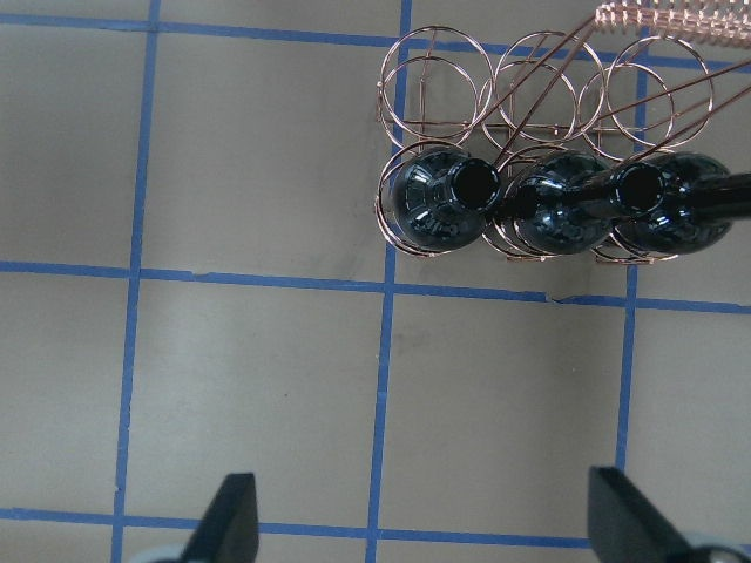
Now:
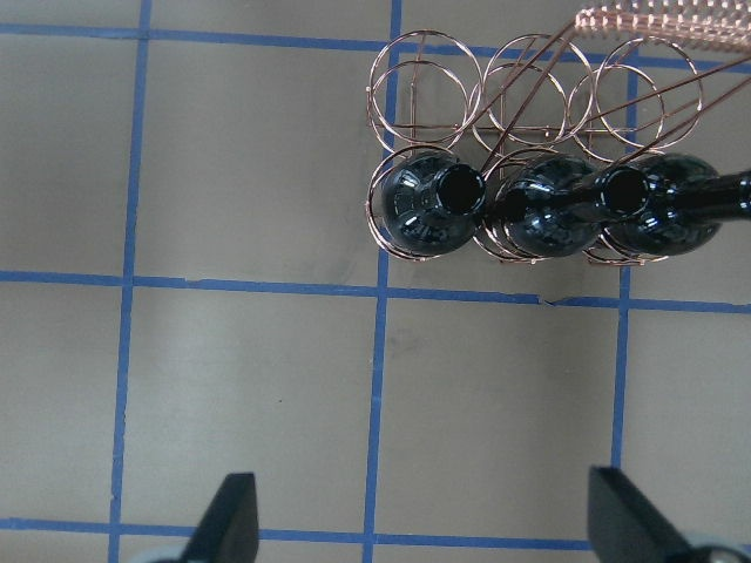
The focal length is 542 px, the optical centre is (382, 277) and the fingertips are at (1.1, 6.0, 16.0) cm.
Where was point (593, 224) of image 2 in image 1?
[605, 222]
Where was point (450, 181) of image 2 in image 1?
[464, 175]
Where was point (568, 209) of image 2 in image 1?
[580, 206]
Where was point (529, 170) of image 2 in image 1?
[541, 167]
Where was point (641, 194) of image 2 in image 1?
[656, 190]
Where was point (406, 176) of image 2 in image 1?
[417, 171]
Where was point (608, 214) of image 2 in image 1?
[622, 210]
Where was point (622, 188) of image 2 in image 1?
[637, 184]
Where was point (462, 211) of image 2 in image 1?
[477, 206]
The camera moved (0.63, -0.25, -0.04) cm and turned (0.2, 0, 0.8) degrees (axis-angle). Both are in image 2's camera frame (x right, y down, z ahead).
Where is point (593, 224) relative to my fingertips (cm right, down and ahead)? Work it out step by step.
In image 1: (605, 222)
Lens distortion: small, but the parallax is too slight for a reliable depth
Depth by eye ≈ 34.7 cm
Right of the camera = (x - centre x) × depth / focal length = (593 - 382) × 34.7 / 542 = 13.5 cm
Down from the camera = (y - centre y) × depth / focal length = (224 - 277) × 34.7 / 542 = -3.4 cm
From the fingertips = (right, down, depth) - fingertips = (13.5, -3.4, 34.7) - (1.1, 6.0, 16.0) = (12.4, -9.4, 18.7) cm
Would closing now pinch that exact spot? no
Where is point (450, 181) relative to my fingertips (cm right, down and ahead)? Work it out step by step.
In image 1: (464, 175)
Lens distortion: small
Without the rotation = (464, 175) rotated by (-0.2, 0, -0.8) degrees = (463, 176)
Disparity in x = 463 - 450 = 13 px
Pixels from centre = 463 - 382 = 81 px
Depth = (focal length × move right - pixels from centre × move ahead) / disparity = (542 × 0.63 - 81 × (-0.04)) / 13 = (341.46 - (-3.24)) / 13 = 344.7 / 13 = 26.5 cm
Right of the camera = (x - centre x) × depth / focal length = (450 - 382) × 26.5 / 542 = 3.3 cm
Down from the camera = (y - centre y) × depth / focal length = (181 - 277) × 26.5 / 542 = -4.7 cm
From the fingertips = (right, down, depth) - fingertips = (3.3, -4.7, 26.5) - (1.1, 6.0, 16.0) = (2.2, -10.7, 10.5) cm
Would closing now pinch that exact spot? no
